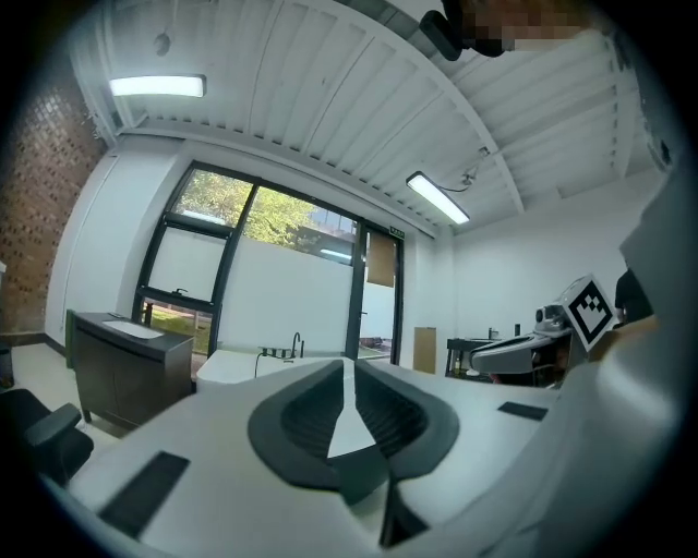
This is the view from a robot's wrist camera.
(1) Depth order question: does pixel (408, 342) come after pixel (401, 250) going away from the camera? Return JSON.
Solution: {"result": false}
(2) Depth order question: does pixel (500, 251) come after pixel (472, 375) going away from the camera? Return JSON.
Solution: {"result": true}
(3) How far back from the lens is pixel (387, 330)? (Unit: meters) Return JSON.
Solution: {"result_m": 3.7}
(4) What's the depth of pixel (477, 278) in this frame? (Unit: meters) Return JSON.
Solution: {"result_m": 3.6}
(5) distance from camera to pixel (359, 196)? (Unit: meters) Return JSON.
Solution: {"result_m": 3.2}
